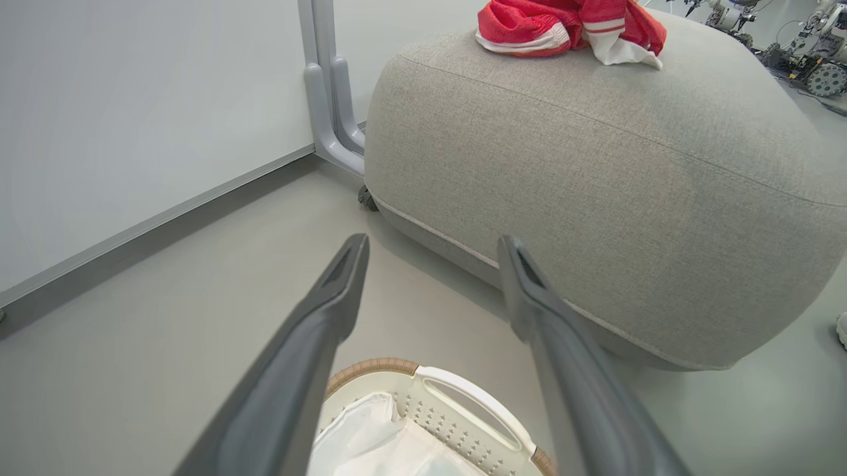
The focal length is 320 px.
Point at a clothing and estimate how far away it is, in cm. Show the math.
Location: (527, 27)
Opposite edges: (478, 20), (665, 36)
Apparent size = √((665 - 478)² + (36 - 20)²) = 188 px
Real size ≈ 21.2 cm
Depth = focal length × real size / apparent size = 320 × 21.2 / 188 = 36.1 cm
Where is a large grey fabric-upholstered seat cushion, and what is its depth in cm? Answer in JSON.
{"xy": [660, 176], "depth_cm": 29.3}
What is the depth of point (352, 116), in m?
0.72
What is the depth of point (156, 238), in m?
0.55
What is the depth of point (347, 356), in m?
0.44
